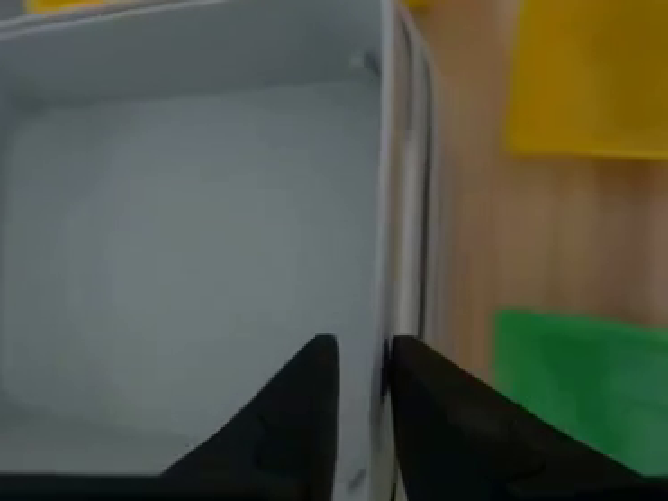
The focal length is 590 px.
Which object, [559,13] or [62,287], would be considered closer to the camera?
[62,287]

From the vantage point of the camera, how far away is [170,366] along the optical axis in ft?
0.671

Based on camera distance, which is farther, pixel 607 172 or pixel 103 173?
pixel 607 172

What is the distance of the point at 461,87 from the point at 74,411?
0.283m

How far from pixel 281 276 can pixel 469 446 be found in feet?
0.423

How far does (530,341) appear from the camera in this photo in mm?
329

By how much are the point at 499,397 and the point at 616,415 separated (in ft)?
0.951

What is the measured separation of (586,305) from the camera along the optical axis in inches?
13.17

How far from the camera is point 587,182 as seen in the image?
339mm

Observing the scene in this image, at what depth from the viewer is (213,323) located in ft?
0.654

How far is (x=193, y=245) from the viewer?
0.203m

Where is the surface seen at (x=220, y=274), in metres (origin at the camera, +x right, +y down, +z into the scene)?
(-0.039, 0.008, 0.200)

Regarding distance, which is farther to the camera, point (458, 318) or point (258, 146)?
point (458, 318)

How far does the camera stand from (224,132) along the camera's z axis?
199 mm

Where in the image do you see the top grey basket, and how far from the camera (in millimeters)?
(99, 244), 217 millimeters

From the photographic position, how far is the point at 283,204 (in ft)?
0.628

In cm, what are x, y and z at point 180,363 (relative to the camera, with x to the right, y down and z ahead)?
(-5.4, 4.0, 20.3)
